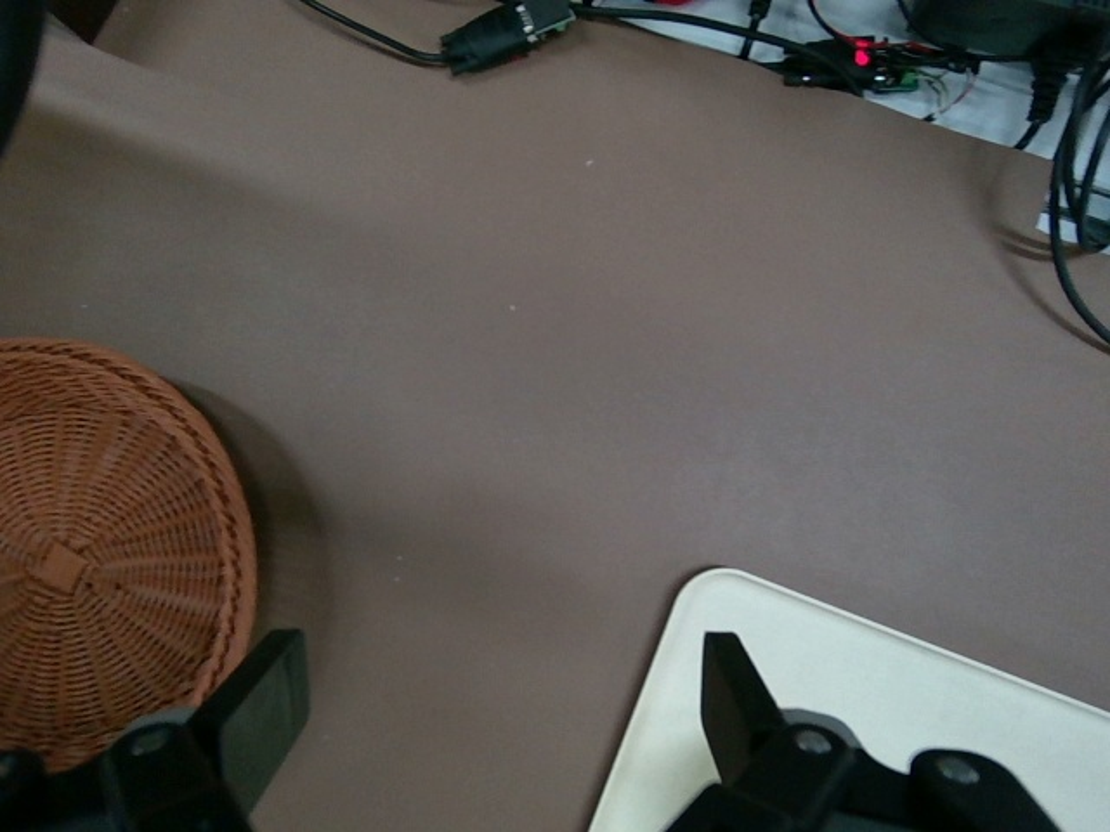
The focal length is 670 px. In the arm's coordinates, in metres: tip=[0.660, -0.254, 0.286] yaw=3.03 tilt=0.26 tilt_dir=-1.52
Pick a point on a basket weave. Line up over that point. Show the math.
Basket weave: pixel (129, 590)
Going straight down, the gripper lands at: (558, 544)
Offset right in the picture ≈ -0.281 m
Offset up in the picture ≈ -0.027 m
Picture right, in the arm's axes = (cos(yaw), sin(yaw)) = (cos(3.03), sin(3.03)) = (-0.994, 0.111)
Picture up, in the arm's axes = (-sin(yaw), cos(yaw)) = (-0.111, -0.994)
Move = offset right × picture right + offset up × picture up = -0.281 × (-0.994, 0.111) + (-0.027) × (-0.111, -0.994) = (0.282, -0.004) m
Goal = tip + move = (0.660, -0.254) + (0.282, -0.004) = (0.942, -0.258) m
Length of the move = √(0.282² + (-0.004)²) = 0.282 m
Lined up before the move (within 0.02 m)? 0.282 ≥ 0.02, so no
